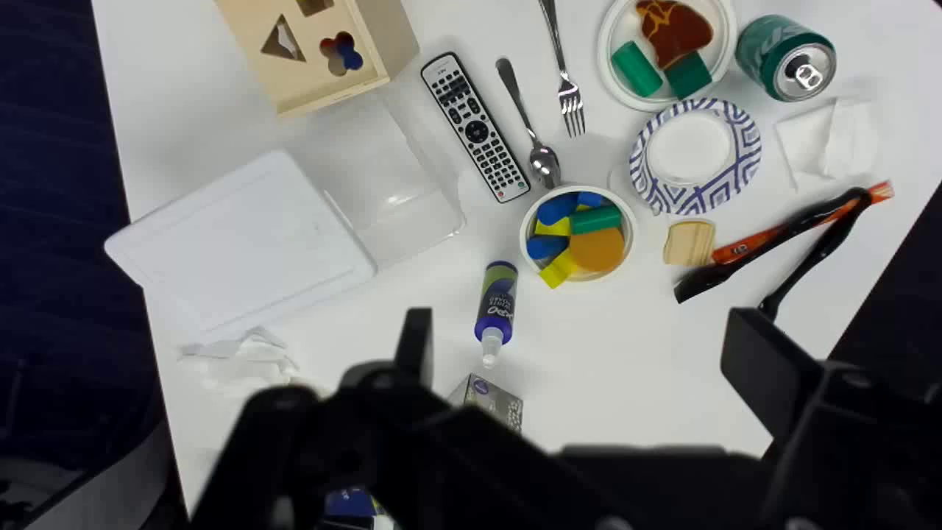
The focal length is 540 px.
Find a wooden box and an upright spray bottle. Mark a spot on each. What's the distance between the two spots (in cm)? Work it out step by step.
Wooden box: at (309, 82), depth ≈ 55.1 cm
Upright spray bottle: at (500, 294), depth ≈ 73.5 cm
Gap across the image ≈ 30.4 cm
Depth gap = 73.5 − 55.1 = 18.4 cm
Total distance = √(gap across the image² + depth gap²) = √(30.4² + 18.4²) = 35.5 cm
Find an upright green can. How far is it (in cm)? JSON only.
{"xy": [784, 59], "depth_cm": 52.2}
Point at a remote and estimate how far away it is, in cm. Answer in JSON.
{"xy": [475, 127], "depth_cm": 68.4}
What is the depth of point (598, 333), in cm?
87.1
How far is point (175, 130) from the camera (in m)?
0.749
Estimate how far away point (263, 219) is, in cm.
61.1
